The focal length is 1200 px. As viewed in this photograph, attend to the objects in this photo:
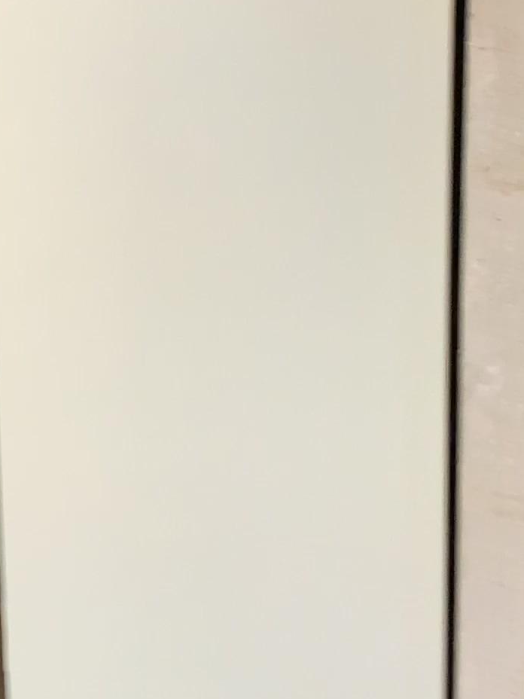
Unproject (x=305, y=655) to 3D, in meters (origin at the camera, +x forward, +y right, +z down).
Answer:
(1.36, 0.05, 0.33)

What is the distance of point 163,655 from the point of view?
1.40 m

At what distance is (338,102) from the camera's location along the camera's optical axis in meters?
1.19

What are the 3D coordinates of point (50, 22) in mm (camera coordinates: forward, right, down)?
(1222, -221, -339)

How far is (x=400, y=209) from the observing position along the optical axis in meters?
1.21

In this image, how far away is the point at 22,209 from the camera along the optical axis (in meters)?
1.29

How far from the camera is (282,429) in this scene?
1.30 m

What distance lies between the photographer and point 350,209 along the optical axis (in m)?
1.22

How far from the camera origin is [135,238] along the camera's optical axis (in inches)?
50.1

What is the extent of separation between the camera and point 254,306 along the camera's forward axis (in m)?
1.27

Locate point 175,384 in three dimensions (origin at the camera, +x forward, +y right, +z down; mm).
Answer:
(1311, -94, 37)

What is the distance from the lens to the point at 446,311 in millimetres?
1202
